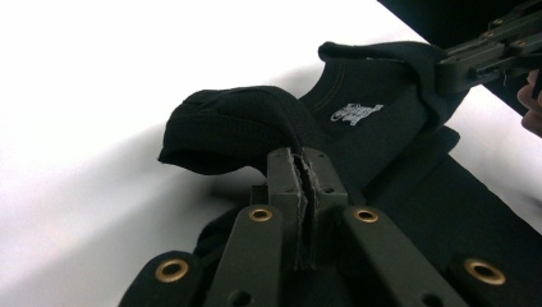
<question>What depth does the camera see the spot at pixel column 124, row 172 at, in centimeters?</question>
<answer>18.1 cm</answer>
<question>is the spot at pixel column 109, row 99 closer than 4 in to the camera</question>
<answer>nope</answer>
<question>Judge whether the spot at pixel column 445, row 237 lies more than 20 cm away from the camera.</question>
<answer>yep</answer>
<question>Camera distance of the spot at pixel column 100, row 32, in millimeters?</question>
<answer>239 mm</answer>
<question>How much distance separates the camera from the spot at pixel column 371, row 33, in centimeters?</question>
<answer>42.0 cm</answer>
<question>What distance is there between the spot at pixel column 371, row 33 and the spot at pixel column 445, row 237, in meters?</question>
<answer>0.311 m</answer>
